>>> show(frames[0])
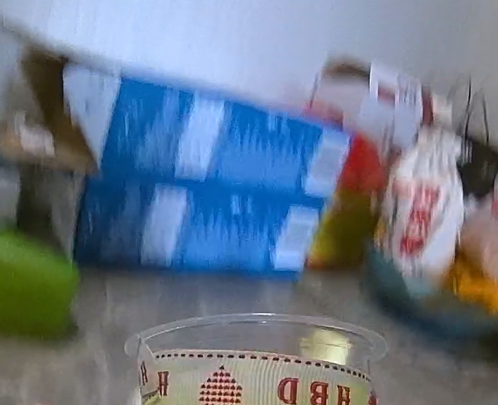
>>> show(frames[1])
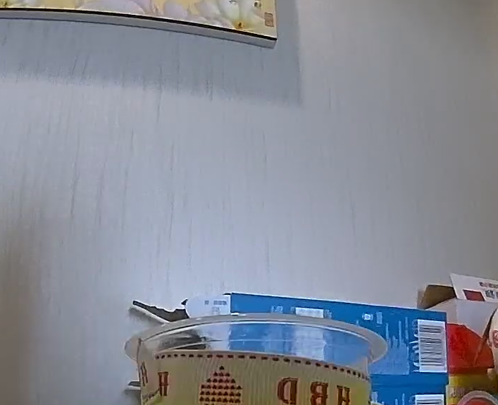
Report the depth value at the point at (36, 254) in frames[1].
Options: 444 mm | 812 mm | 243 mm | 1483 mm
812 mm
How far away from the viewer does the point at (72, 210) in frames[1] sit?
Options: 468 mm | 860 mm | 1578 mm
860 mm
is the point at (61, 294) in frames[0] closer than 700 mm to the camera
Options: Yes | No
Yes
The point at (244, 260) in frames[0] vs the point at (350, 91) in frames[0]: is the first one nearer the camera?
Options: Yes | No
Yes
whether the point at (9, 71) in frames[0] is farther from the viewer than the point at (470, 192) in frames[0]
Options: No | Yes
No
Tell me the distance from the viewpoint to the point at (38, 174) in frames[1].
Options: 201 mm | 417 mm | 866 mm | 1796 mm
866 mm
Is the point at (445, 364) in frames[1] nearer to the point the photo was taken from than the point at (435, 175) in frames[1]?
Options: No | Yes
Yes
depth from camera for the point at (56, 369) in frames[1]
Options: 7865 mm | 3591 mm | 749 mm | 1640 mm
749 mm
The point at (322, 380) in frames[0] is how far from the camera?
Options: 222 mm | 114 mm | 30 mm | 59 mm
114 mm
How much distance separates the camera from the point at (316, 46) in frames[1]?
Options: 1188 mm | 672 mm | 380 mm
1188 mm
